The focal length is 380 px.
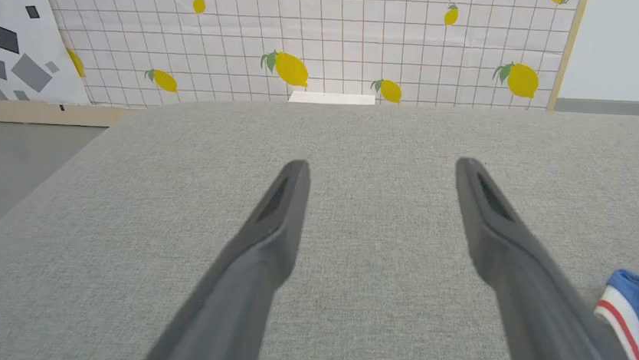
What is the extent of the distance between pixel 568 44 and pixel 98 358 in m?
0.945

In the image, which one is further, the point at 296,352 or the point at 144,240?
the point at 144,240

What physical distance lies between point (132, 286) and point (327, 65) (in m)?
0.719

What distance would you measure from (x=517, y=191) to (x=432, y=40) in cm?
61.1

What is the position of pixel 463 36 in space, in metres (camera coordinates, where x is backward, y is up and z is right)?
(-0.783, 0.319, 0.317)

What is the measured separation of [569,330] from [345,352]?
6.41 inches

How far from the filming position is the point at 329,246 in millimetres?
261

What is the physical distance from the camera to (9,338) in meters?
0.236

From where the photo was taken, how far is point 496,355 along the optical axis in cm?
19.4

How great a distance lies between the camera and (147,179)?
0.344m

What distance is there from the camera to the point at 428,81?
2.823ft

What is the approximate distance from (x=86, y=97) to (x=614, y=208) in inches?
45.36

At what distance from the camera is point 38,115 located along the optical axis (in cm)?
108.9

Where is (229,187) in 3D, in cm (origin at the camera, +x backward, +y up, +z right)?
(-32.2, -0.5, -7.3)

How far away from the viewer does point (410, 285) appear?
0.760 ft

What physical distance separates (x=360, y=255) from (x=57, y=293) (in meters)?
0.191

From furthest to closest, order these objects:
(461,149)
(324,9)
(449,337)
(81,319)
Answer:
(324,9), (461,149), (81,319), (449,337)

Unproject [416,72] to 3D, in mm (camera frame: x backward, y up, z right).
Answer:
(-851, 253, 226)

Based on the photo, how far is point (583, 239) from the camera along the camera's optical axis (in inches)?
9.71

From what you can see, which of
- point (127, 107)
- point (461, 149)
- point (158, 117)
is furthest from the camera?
point (127, 107)

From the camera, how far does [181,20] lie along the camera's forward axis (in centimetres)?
86.2

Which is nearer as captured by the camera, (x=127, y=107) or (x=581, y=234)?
(x=581, y=234)

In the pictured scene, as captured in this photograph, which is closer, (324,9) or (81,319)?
(81,319)
